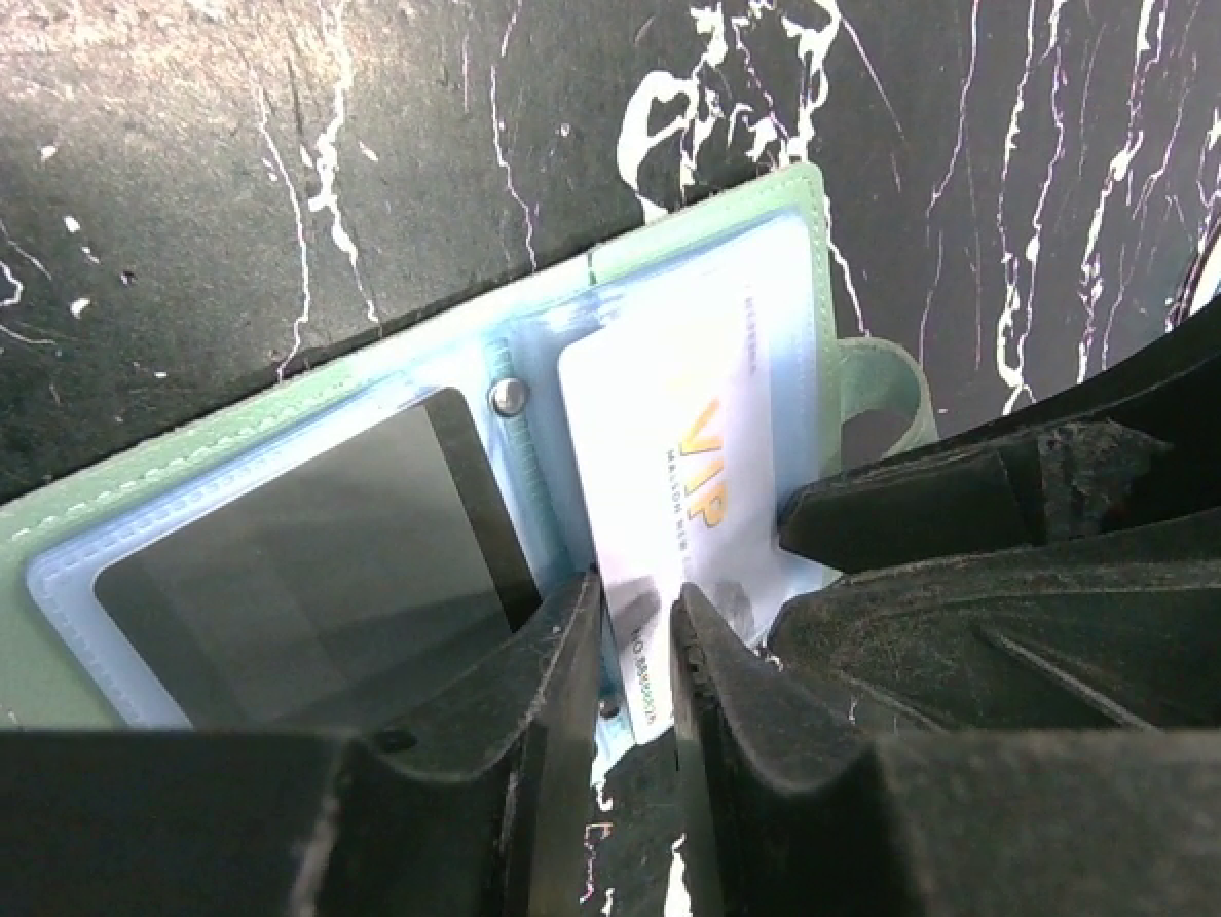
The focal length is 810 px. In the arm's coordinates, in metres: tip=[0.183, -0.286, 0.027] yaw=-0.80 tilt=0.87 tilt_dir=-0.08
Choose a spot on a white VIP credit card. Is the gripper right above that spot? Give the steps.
White VIP credit card: pixel (669, 389)
Where the gripper would land: (623, 596)
Offset right in the picture ~ 0.009 m
Offset up in the picture ~ 0.038 m
Picture right, in the arm's axes = (cos(yaw), sin(yaw)) = (cos(-0.80), sin(-0.80)) = (0.697, -0.717)
Picture up, in the arm's axes = (-sin(yaw), cos(yaw)) = (0.717, 0.697)
Move = offset right * picture right + offset up * picture up = 0.009 * (0.697, -0.717) + 0.038 * (0.717, 0.697) = (0.034, 0.020) m
New position = tip + move = (0.183, -0.286) + (0.034, 0.020) = (0.217, -0.266) m
Length of the move = sqrt(0.034**2 + 0.020**2) = 0.039 m
Lined up (within 0.02 m)? 0.039 >= 0.02, so no
